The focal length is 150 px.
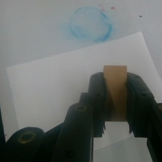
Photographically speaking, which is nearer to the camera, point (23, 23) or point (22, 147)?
point (22, 147)

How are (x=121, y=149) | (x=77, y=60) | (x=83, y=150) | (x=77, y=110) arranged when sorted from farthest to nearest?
(x=77, y=60) → (x=121, y=149) → (x=77, y=110) → (x=83, y=150)

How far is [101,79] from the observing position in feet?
0.313

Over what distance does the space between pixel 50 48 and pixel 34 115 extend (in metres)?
0.069

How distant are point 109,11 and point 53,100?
12.0 centimetres

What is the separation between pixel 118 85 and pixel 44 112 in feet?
0.269

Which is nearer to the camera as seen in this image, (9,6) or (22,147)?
(22,147)

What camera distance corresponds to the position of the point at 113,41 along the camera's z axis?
164 millimetres

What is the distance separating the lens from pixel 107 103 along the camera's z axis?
3.76 inches

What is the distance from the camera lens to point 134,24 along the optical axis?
0.169 metres

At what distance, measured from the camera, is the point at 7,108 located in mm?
148

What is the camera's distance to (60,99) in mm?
150

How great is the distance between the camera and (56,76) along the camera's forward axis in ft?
0.508

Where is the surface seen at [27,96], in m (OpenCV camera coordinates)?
(-0.051, 0.015, 0.150)

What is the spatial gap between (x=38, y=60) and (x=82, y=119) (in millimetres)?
108

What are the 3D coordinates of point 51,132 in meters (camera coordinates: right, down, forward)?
(-0.013, 0.023, 0.070)

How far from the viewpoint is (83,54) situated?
0.160 m

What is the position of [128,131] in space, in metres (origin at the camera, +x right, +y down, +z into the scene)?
(0.047, 0.050, 0.141)

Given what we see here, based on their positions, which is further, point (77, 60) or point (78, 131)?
point (77, 60)

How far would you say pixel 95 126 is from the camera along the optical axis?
79 mm

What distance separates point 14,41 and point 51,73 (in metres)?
0.051

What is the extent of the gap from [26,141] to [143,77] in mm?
131

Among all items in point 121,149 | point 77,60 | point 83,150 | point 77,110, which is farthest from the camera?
point 77,60
